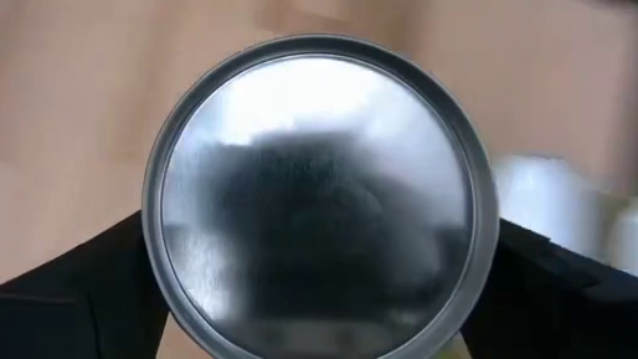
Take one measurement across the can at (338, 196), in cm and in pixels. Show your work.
Actual span ≈ 7.1 cm
Endpoints: (143, 196), (494, 196)
Apparent span = 494 - 143 = 351 px
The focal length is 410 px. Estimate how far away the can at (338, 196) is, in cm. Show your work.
Depth = focal length * actual span / apparent span = 410 * 7.1 / 351 = 8.3 cm
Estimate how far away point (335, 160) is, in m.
0.084
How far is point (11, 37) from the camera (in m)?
0.318
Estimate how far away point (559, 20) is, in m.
0.326
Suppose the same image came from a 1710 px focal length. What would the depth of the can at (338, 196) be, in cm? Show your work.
Depth = focal length * actual span / apparent span = 1710 * 7.1 / 351 = 34.6 cm
